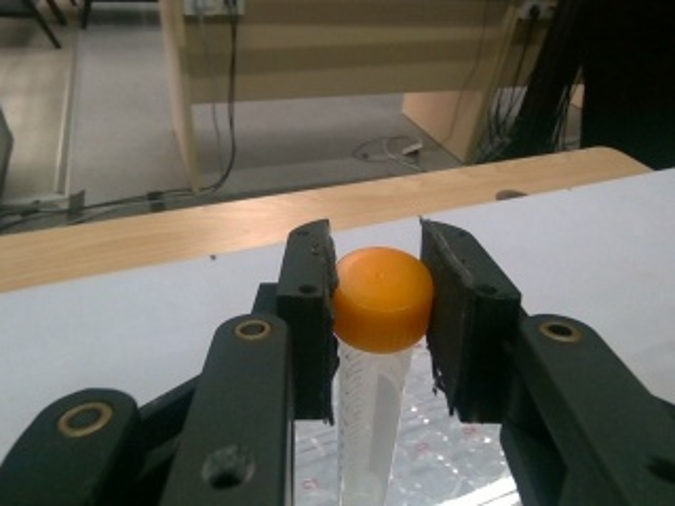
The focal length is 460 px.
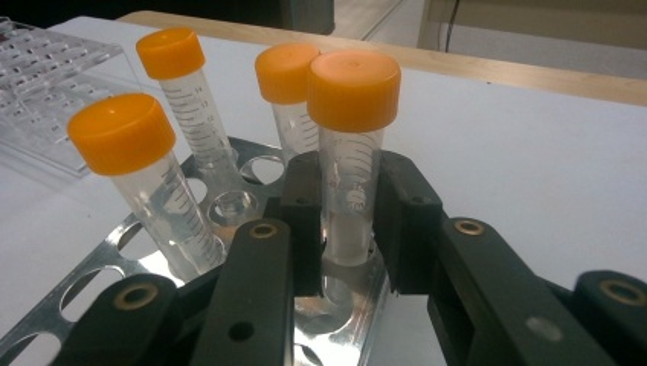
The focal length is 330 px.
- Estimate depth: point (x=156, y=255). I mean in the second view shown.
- Looks like 12 cm.
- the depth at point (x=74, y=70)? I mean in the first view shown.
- Roughly 257 cm.
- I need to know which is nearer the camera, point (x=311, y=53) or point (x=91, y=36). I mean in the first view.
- Point (x=311, y=53), it seems.
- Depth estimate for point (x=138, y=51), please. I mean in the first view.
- Roughly 292 cm from the viewpoint.
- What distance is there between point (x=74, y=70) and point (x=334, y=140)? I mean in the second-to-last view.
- Around 164 cm.
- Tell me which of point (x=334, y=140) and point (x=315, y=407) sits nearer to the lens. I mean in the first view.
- Point (x=315, y=407) is closer.
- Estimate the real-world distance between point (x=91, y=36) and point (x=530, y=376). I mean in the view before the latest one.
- It's about 377 cm.
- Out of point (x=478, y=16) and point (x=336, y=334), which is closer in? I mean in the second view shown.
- It looks like point (x=336, y=334) is nearer.
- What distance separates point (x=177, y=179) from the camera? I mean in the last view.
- It's roughly 9 cm from the lens.
